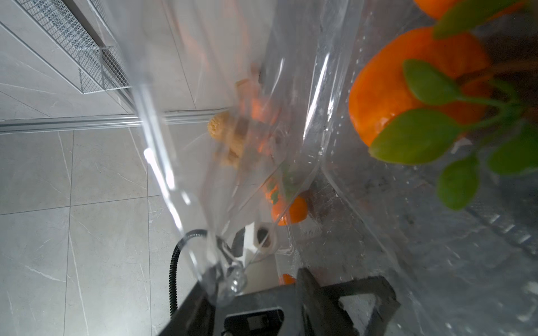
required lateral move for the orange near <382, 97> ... Right.
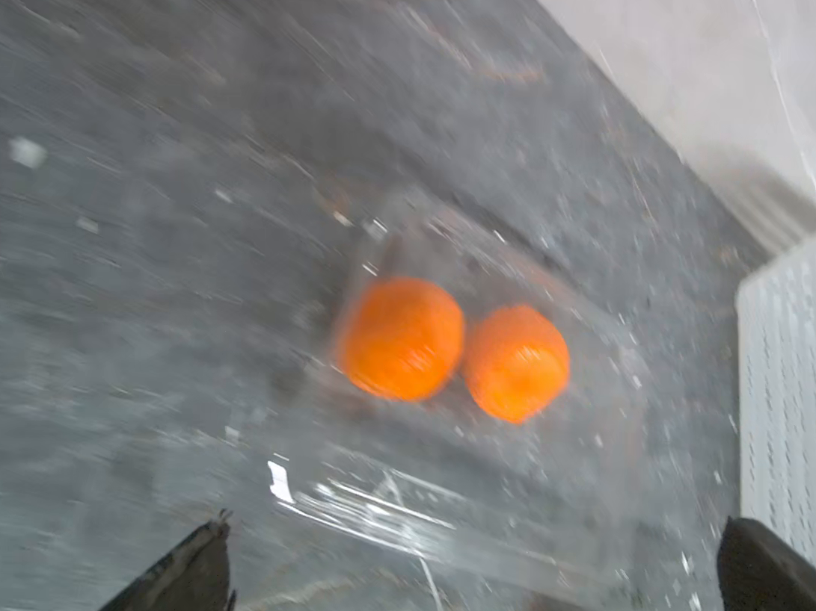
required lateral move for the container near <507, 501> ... Right.
